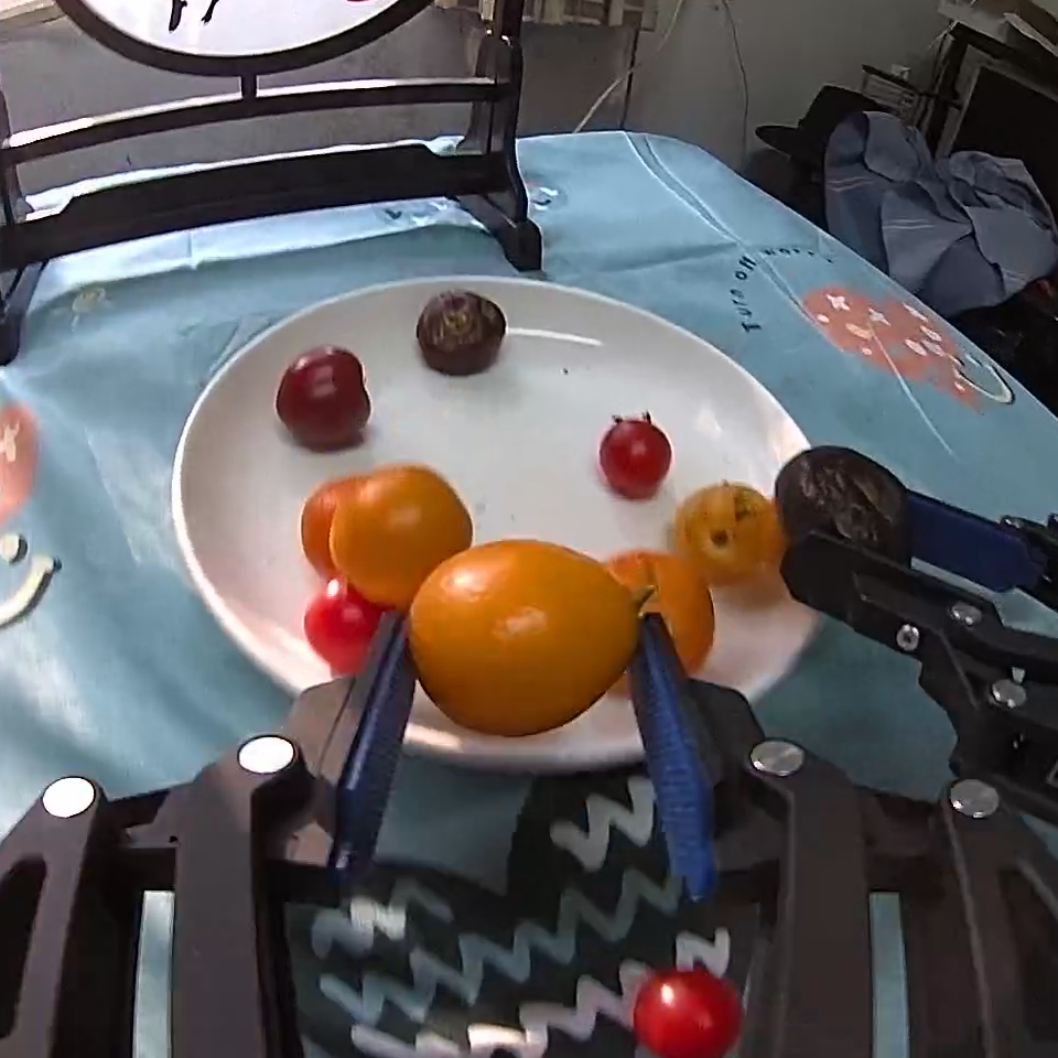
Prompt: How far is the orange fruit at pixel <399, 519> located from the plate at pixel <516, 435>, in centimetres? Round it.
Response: I'd say 13 centimetres.

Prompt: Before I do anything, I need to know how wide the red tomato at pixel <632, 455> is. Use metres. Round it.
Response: I'd put it at 0.03 metres.

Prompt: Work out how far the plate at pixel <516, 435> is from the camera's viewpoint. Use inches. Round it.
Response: Maybe 12 inches.

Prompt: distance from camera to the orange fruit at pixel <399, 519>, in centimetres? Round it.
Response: The camera is 18 centimetres from the orange fruit at pixel <399, 519>.

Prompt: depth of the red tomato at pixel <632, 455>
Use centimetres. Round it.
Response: Looks like 27 centimetres.

